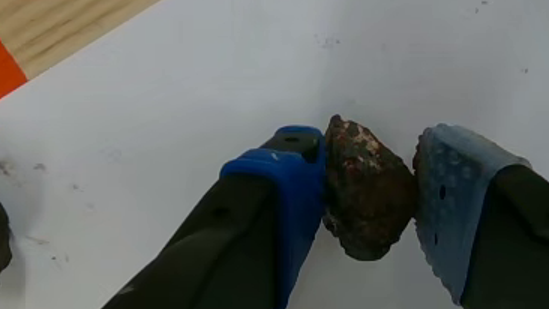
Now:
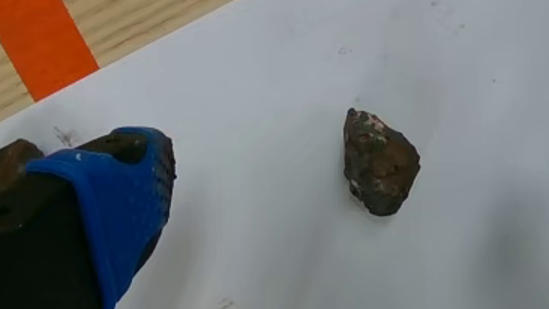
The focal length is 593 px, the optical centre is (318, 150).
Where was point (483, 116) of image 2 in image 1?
[513, 115]
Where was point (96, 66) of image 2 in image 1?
[24, 78]
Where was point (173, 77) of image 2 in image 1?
[119, 86]
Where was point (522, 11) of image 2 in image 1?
out of view
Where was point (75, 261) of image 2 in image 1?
on the gripper
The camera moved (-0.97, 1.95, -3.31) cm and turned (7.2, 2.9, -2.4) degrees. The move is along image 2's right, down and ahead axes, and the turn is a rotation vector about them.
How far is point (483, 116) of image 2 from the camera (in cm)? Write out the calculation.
In image 1: (513, 115)
Lens distortion: small
Corrected for the turn = (513, 115) rotated by (-7.2, -2.9, 2.4) degrees = (480, 197)
Shift in y = 197 - 116 = 81 px
Pixels from centre = 197 - 150 = 47 px
Depth = (focal length * move down - pixels from centre * move ahead) / shift = (593 * 1.95 - 47 * (-3.31)) / 81 = (1156.35 - (-155.57)) / 81 = 1311.92 / 81 = 16.2 cm
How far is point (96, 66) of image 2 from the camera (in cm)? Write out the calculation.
In image 1: (24, 78)
Lens distortion: small
Corrected for the turn = (24, 78) rotated by (-7.2, -2.9, 2.4) degrees = (-10, 139)
Shift in x = -10 - 96 = -106 px
Pixels from centre = -10 - 318 = -328 px
Depth = (focal length * move right - pixels from centre * move ahead) / shift = (593 * (-0.97) - (-328) * (-3.31)) / (-106) = (-575.21 - 1085.68) / (-106) = -1660.89 / (-106) = 15.7 cm
